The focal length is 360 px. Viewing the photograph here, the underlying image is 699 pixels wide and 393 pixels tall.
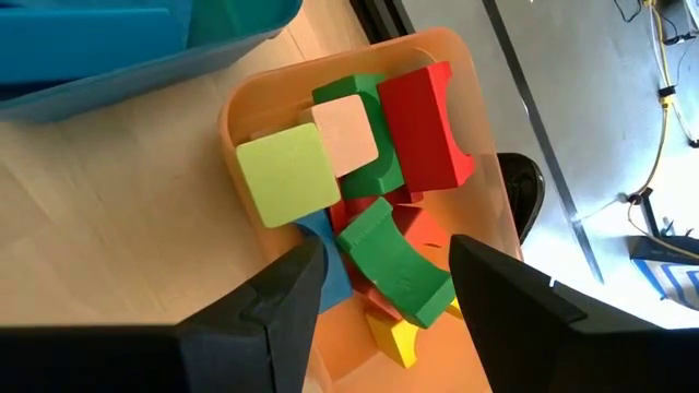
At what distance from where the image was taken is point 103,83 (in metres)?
0.11

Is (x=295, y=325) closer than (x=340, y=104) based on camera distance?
Yes

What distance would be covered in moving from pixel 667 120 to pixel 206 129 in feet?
9.54

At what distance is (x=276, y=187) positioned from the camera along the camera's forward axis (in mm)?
118

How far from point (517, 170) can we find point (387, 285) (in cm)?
15.1

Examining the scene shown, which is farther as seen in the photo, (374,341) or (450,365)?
(450,365)

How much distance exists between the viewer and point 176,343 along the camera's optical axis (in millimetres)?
35

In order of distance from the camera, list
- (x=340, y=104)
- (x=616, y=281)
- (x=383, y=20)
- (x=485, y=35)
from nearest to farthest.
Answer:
1. (x=340, y=104)
2. (x=383, y=20)
3. (x=485, y=35)
4. (x=616, y=281)

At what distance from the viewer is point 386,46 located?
0.518 feet

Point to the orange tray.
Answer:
(246, 98)

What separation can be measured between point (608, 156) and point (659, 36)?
90.8cm

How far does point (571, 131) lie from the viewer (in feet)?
5.71

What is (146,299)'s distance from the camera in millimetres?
171

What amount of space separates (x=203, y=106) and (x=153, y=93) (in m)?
0.02

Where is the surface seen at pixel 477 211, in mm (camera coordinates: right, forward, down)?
(75, 204, 10)

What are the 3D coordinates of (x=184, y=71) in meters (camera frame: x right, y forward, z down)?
(-0.067, 0.144, -0.050)

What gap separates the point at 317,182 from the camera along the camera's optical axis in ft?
0.41

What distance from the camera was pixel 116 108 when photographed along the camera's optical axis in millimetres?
164
